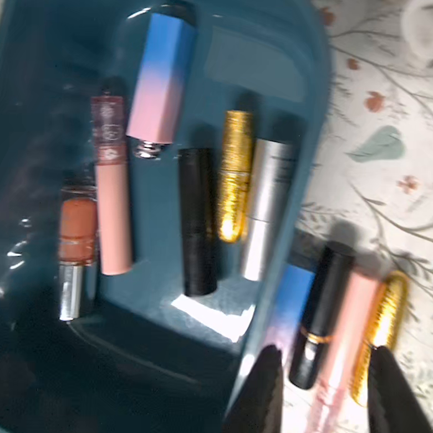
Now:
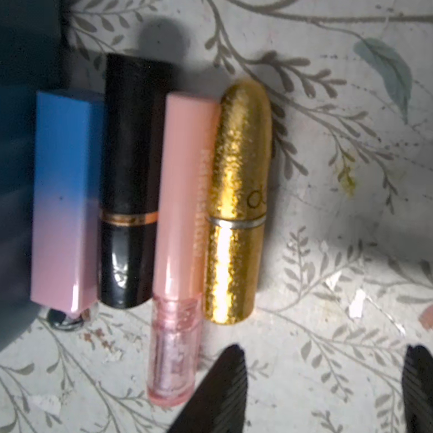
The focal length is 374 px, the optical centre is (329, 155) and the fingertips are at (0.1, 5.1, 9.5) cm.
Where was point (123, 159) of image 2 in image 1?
[322, 304]
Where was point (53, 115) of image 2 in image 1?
[292, 276]
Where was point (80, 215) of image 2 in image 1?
[293, 333]
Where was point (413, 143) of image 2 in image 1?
out of view
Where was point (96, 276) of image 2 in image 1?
[289, 367]
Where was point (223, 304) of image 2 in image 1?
[363, 393]
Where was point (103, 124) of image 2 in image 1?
[313, 282]
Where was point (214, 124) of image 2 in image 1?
[376, 294]
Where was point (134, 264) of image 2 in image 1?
[314, 363]
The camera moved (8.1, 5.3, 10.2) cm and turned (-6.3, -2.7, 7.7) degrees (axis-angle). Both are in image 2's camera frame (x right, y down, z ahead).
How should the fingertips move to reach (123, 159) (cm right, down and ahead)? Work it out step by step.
In image 1: (322, 304)
Lens distortion: small
Without the rotation = (322, 304) rotated by (6.3, 2.7, -7.7) degrees = (356, 257)
Parallax in x = 356 - 123 = 233 px
Pixels from centre = 356 - 329 = 27 px
Depth = (focal length * move right - pixels from centre * move ahead) / parallax = (374 * 8.1 - 27 * 10.2) / 233 = (3029.4 - 275.4) / 233 = 2754 / 233 = 11.8 cm
Right of the camera = (x - centre x) * depth / focal length = (123 - 329) * 11.8 / 374 = -6.5 cm
Down from the camera = (y - centre y) * depth / focal length = (159 - 155) * 11.8 / 374 = 0.1 cm
From the fingertips = (right, down, depth) - fingertips = (-6.5, 0.1, 11.8) - (0.1, 5.1, 9.5) = (-6.6, -5.0, 2.3) cm
Between the fingers? no
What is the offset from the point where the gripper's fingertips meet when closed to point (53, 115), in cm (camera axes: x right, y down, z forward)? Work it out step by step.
In image 1: (292, 276)
Lens distortion: small
Without the rotation = (292, 276) rotated by (6.3, 2.7, -7.7) degrees = (324, 234)
Parallax in x = 324 - 53 = 271 px
Pixels from centre = 324 - 329 = -5 px
Depth = (focal length * move right - pixels from centre * move ahead) / parallax = (374 * 8.1 - (-5) * 10.2) / 271 = (3029.4 - (-51)) / 271 = 3080.4 / 271 = 11.4 cm
Right of the camera = (x - centre x) * depth / focal length = (53 - 329) * 11.4 / 374 = -8.4 cm
Down from the camera = (y - centre y) * depth / focal length = (115 - 155) * 11.4 / 374 = -1.2 cm
From the fingertips = (right, down, depth) - fingertips = (-8.4, -1.2, 11.4) - (0.1, 5.1, 9.5) = (-8.5, -6.3, 1.9) cm
Between the fingers? no
